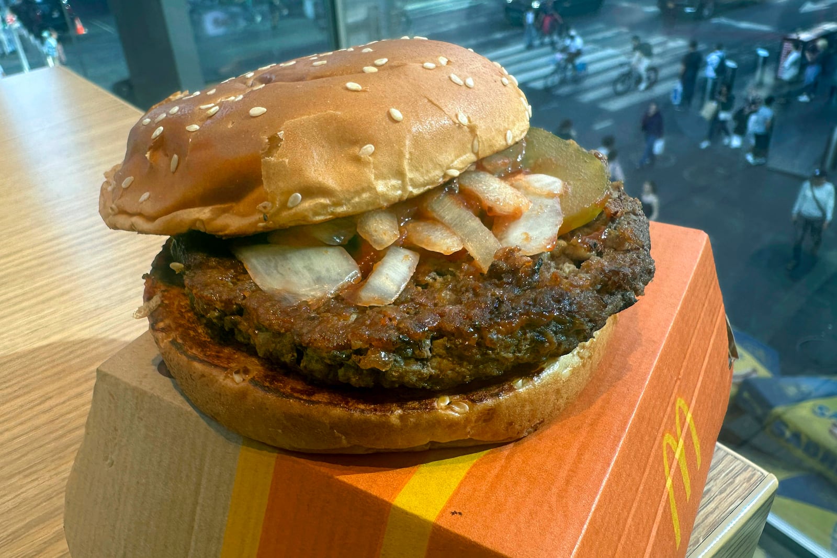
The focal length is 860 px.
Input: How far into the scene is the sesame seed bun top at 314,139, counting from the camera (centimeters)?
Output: 17.4 centimeters
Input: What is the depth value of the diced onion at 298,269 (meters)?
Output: 0.178 meters
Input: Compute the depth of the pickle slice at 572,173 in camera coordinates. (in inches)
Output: 7.9 inches
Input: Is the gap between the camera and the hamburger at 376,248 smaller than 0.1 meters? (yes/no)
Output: no
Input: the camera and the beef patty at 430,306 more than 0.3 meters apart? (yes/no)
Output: no
